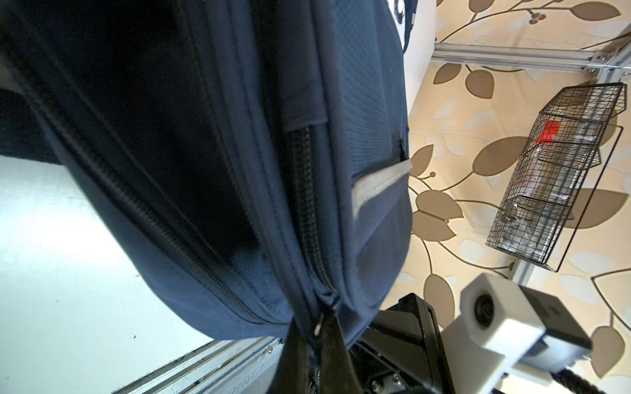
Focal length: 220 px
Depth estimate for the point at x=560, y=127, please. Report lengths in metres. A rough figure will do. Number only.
0.48
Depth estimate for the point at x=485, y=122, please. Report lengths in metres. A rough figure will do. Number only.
0.65
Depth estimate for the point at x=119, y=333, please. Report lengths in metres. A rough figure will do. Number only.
0.17
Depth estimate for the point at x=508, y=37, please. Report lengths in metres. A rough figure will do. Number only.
0.59
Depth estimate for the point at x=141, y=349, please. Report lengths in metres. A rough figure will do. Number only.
0.19
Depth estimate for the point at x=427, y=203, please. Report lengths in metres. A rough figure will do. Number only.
0.70
